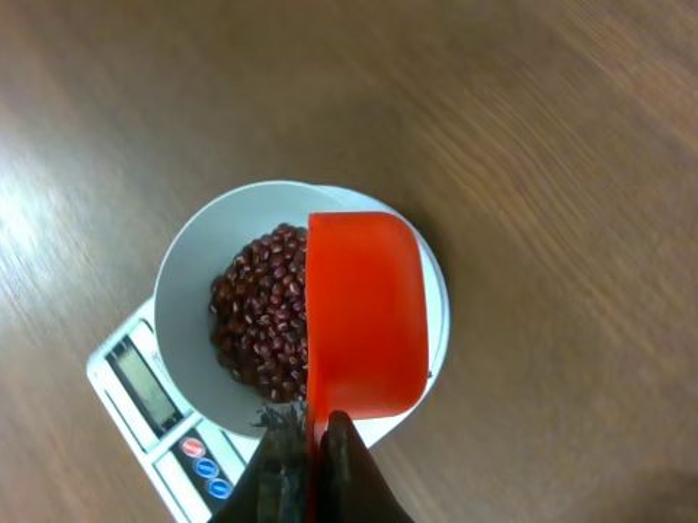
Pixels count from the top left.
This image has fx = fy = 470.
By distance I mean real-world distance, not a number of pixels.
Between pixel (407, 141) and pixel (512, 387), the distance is 16.2 centimeters.
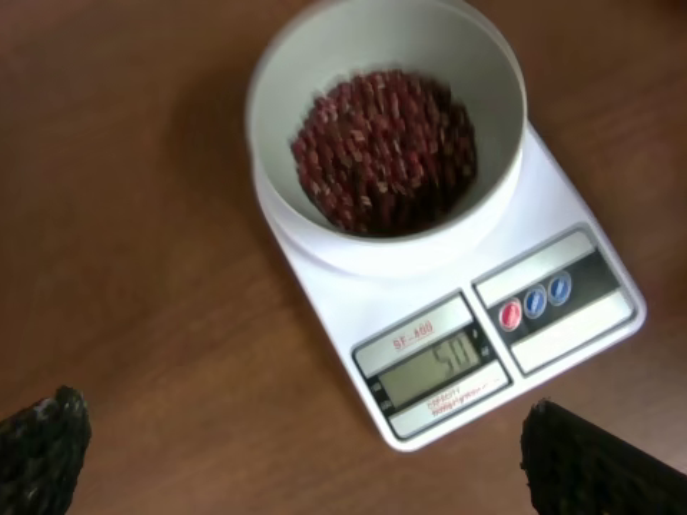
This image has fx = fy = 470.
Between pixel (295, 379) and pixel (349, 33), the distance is 18.9 centimeters.
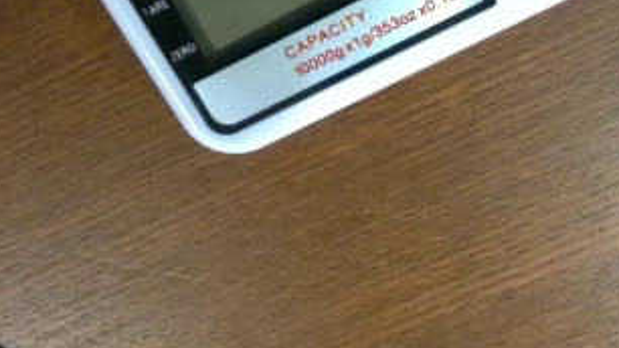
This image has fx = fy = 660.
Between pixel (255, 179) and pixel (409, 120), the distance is 4.2 centimeters.
